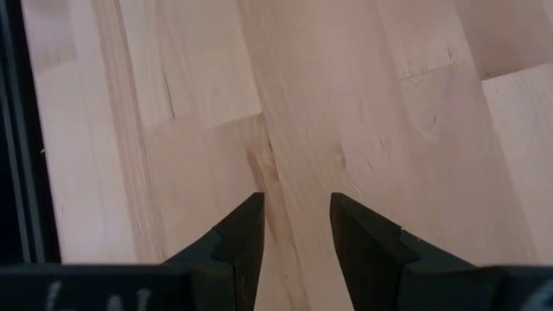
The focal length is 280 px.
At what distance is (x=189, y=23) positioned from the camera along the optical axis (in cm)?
21.2

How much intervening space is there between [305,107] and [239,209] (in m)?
0.12

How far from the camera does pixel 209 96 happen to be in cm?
20.7

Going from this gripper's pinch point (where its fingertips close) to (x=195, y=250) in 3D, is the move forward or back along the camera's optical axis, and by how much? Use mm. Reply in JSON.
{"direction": "back", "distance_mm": 47}

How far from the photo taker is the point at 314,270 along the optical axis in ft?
0.62

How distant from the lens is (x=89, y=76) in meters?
0.23

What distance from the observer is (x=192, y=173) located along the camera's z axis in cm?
20.7

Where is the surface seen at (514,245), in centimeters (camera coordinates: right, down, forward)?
(14.5, 5.4, 16.9)

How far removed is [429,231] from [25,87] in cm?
33.3

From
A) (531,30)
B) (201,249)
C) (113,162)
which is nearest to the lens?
(201,249)

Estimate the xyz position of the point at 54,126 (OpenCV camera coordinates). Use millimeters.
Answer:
(-183, -25, 230)

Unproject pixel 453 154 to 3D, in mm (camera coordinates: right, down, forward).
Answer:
(113, -2, 177)

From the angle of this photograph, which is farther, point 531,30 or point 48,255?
point 48,255

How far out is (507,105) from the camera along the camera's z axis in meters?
0.17

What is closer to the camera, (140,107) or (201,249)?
(201,249)

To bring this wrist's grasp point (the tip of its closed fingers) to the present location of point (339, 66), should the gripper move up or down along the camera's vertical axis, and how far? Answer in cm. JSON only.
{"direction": "up", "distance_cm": 8.1}

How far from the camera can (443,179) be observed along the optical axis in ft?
0.58

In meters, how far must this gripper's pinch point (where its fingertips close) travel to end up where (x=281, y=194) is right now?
0.09

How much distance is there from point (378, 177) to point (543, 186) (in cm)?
9.5

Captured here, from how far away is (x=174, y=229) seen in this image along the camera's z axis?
207 millimetres

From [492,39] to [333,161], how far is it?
12.6cm

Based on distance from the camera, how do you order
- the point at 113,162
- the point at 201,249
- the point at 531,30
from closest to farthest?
1. the point at 201,249
2. the point at 531,30
3. the point at 113,162

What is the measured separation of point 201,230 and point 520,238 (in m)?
0.21

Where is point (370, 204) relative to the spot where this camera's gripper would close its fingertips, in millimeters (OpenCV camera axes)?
(52, 13, 75)

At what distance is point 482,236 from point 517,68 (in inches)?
4.19

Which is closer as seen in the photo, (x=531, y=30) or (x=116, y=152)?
(x=531, y=30)

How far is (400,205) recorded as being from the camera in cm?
18.1
